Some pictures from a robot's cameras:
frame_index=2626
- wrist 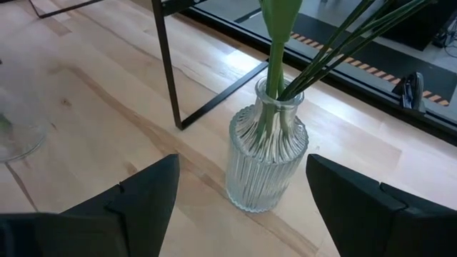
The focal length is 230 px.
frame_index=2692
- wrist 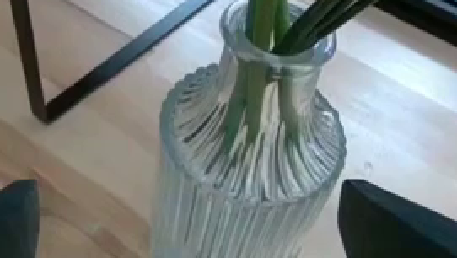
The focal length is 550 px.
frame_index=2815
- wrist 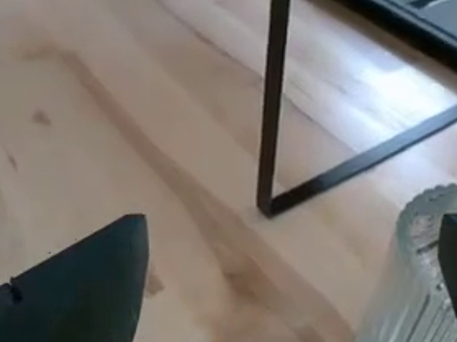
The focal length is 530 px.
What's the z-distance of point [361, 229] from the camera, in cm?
Around 28 centimetres.
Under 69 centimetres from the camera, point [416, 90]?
Yep.
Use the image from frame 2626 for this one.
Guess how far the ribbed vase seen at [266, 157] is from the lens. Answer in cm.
Around 16 centimetres.
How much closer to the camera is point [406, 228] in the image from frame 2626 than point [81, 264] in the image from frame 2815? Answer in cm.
3 centimetres.
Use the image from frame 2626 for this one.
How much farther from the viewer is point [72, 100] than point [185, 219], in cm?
Around 9 centimetres.
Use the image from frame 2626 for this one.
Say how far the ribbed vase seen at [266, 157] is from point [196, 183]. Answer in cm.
Around 10 centimetres.
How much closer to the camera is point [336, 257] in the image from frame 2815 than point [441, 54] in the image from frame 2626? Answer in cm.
162 centimetres.
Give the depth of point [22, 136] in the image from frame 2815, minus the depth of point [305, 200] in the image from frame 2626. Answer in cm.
11 centimetres.
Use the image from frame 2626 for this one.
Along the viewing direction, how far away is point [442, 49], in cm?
Around 193 centimetres.
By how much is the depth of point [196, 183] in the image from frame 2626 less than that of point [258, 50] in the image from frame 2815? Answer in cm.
18 centimetres.
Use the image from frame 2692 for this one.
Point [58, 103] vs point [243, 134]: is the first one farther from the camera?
Yep.
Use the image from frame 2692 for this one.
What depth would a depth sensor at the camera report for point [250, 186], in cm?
Around 16 centimetres.
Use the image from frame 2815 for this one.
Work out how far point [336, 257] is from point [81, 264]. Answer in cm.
Around 20 centimetres.
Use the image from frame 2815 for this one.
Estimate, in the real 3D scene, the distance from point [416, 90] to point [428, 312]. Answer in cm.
Around 25 centimetres.
